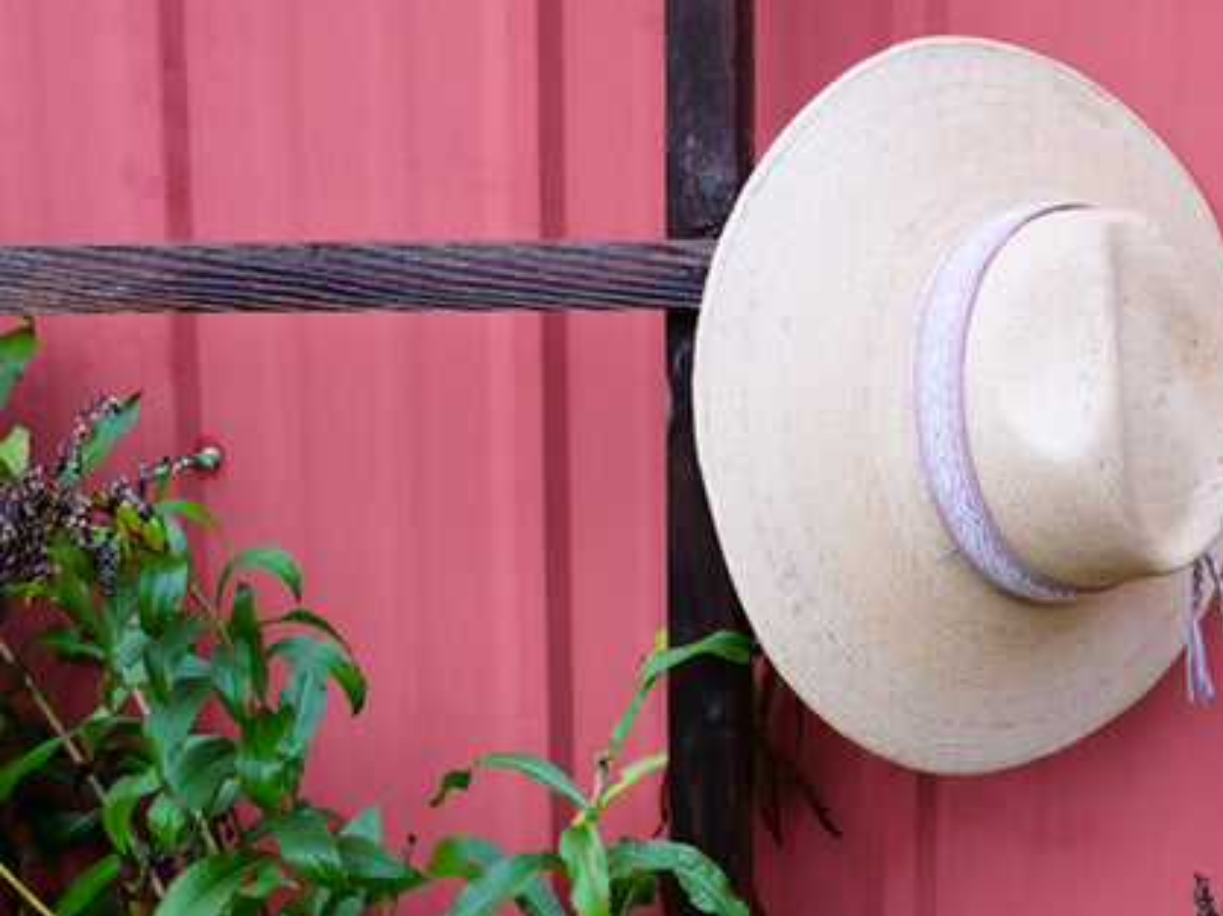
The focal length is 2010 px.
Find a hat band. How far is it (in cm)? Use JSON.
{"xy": [952, 411], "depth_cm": 98.9}
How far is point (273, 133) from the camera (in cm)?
118.6
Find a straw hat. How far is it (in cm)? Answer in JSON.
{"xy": [975, 408], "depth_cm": 97.8}
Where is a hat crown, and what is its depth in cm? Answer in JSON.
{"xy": [1104, 402], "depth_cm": 94.1}
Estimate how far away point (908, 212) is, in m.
1.028
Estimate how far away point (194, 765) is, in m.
1.046
